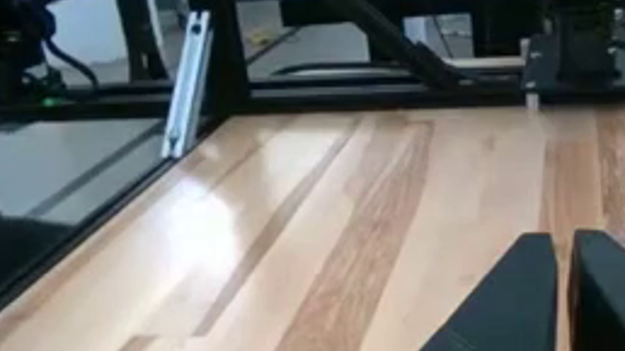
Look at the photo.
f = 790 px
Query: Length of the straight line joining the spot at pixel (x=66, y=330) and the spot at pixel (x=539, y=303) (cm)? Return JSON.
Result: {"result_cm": 46.2}
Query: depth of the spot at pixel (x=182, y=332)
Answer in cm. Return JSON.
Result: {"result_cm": 48.0}
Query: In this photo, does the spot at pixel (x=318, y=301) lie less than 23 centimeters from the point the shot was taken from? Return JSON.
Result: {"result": false}
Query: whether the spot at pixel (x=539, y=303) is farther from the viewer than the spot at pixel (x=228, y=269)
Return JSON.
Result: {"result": false}
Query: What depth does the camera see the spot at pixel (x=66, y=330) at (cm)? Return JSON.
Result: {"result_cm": 50.6}
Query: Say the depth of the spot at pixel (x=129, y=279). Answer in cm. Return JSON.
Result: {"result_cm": 55.5}
